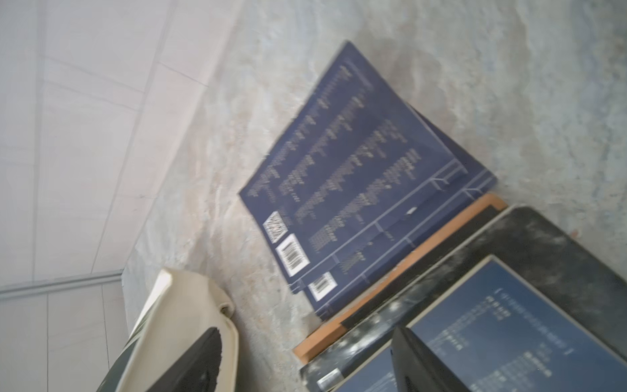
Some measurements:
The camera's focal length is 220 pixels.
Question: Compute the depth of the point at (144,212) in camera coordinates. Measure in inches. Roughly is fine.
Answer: Measured from the camera, the point at (144,212) is 23 inches away.

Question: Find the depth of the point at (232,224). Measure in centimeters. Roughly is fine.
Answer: The camera sees the point at (232,224) at a depth of 34 centimeters.

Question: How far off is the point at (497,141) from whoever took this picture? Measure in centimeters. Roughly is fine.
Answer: From the lens, the point at (497,141) is about 15 centimeters away.

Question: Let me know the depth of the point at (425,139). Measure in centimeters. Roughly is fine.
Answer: The estimated depth of the point at (425,139) from the camera is 17 centimeters.

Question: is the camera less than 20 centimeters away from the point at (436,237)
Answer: Yes.

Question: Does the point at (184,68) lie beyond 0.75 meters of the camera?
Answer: No.

